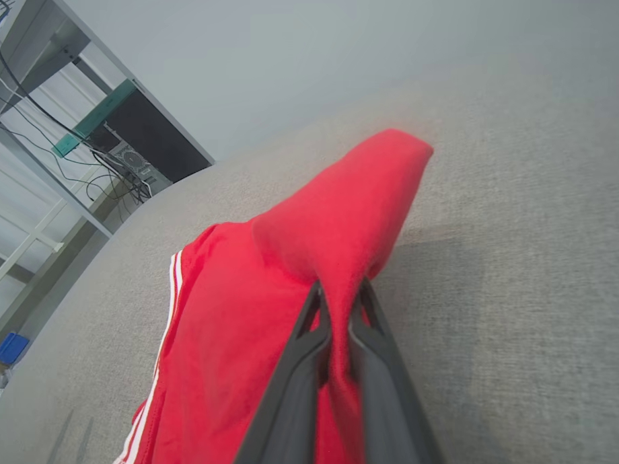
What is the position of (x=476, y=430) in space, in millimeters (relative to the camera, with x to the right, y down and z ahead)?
(65, 78, 119)

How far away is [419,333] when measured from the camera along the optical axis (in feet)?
0.51

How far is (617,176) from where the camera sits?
146mm

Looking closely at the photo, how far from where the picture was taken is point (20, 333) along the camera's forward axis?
147.6cm

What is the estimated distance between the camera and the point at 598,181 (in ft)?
0.49

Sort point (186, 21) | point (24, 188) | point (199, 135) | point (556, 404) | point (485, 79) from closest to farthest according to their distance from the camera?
point (556, 404) < point (485, 79) < point (186, 21) < point (199, 135) < point (24, 188)

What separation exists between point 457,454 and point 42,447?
0.38m

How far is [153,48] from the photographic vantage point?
2.272 feet

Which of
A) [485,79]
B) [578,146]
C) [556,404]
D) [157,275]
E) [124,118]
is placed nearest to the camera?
[556,404]

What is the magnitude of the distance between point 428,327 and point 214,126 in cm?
77.1

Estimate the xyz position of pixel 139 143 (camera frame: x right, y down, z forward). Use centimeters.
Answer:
(-62.6, -32.5, 130.2)

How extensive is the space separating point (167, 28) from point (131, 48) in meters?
0.10

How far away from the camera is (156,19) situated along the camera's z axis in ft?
2.12

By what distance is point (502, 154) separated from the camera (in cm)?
19.4

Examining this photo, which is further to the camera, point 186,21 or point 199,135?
point 199,135

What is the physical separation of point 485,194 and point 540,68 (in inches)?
4.98

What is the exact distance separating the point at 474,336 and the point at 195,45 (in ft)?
2.35

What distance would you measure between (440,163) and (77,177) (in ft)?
6.39

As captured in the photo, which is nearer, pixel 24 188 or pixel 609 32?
pixel 609 32

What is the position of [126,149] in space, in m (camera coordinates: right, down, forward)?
(-0.654, -0.294, 1.266)

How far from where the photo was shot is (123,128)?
126.1 cm

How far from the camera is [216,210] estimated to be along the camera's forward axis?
41.3 centimetres

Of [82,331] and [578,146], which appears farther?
[82,331]
